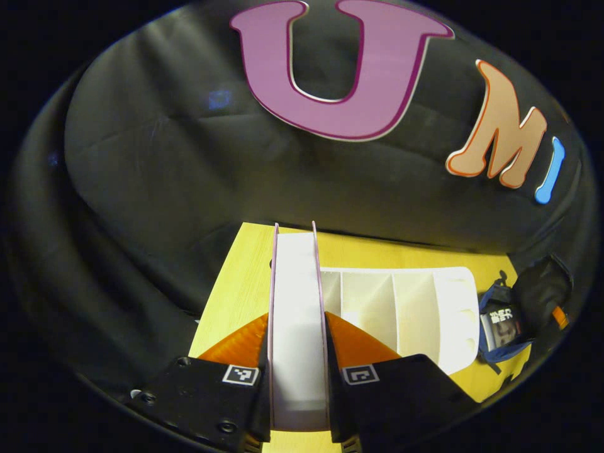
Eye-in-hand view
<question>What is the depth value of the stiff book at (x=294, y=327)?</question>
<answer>~10.5 cm</answer>
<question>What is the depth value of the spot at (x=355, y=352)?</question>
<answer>~8.2 cm</answer>
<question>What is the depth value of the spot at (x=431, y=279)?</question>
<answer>~27.2 cm</answer>
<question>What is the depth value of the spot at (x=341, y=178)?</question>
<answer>~36.2 cm</answer>
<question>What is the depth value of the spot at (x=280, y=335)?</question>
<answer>~10.1 cm</answer>
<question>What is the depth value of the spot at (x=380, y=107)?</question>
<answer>~18.9 cm</answer>
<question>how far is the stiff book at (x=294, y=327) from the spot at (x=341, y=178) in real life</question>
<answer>~31.7 cm</answer>
